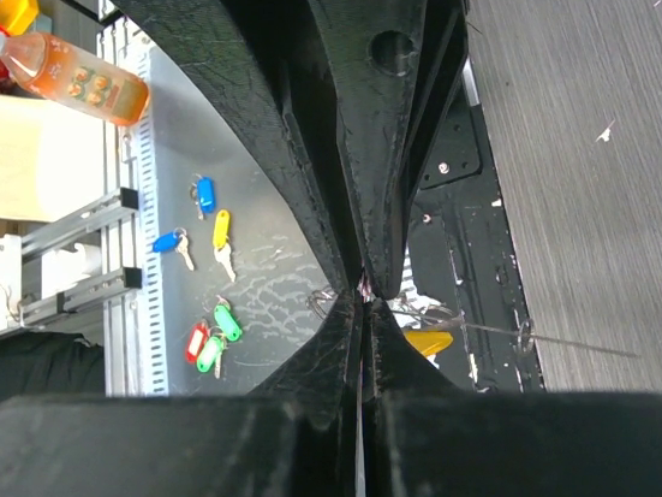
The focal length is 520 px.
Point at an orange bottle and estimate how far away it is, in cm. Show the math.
Location: (52, 66)
Edge pixels: (48, 98), (73, 46)
Apparent size = sqrt((73 - 48)^2 + (98 - 46)^2) = 58 px
True size: about 7.3 cm
Depth = focal length * true size / apparent size = 520 * 7.3 / 58 = 65.4 cm
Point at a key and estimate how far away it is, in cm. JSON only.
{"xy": [221, 253], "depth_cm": 64.3}
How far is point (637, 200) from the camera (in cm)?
43.1
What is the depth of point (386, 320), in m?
0.117
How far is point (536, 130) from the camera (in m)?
0.480
